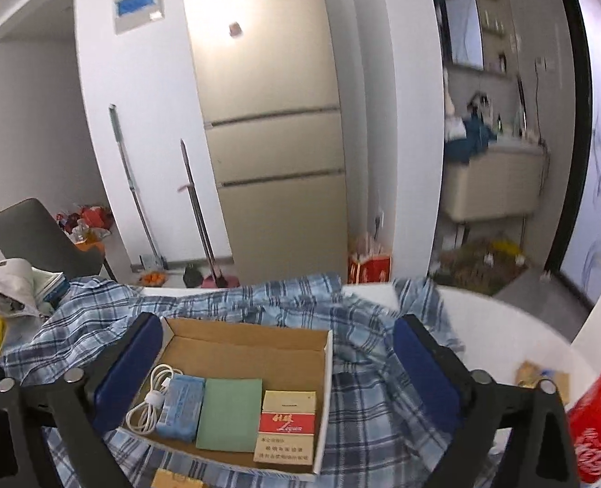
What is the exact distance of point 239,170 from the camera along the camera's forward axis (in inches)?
41.80

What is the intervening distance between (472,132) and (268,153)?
3.089 ft

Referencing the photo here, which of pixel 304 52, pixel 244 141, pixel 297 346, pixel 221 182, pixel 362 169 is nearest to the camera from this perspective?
pixel 297 346

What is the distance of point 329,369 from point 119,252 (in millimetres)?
2455

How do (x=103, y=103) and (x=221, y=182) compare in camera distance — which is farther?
(x=103, y=103)

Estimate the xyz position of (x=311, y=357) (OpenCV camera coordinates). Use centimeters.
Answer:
(1.6, 14.7, 34.5)

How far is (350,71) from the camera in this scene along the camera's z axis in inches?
52.66

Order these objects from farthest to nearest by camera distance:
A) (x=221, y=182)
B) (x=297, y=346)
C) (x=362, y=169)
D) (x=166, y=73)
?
(x=362, y=169), (x=166, y=73), (x=221, y=182), (x=297, y=346)

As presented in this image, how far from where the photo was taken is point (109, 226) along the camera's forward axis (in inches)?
100.21

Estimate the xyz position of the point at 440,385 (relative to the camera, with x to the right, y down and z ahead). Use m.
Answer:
(0.043, 0.042, 0.070)

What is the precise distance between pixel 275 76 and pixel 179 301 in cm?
83.7

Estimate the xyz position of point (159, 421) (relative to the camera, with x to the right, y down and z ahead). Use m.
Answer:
(-0.148, 0.196, 0.234)

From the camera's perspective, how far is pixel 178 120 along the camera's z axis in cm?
137.9

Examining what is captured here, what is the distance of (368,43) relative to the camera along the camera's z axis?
1.129 meters

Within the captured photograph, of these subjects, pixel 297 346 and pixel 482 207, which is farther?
pixel 482 207

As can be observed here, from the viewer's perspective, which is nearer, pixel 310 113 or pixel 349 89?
pixel 310 113

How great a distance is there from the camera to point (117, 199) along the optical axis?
1581 mm

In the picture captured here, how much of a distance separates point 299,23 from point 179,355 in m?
1.055

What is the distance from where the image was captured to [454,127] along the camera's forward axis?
108.7 centimetres

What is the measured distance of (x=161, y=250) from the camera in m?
1.802

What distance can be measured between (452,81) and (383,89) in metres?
0.624

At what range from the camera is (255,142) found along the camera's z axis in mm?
1010

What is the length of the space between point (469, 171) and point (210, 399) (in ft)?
4.474
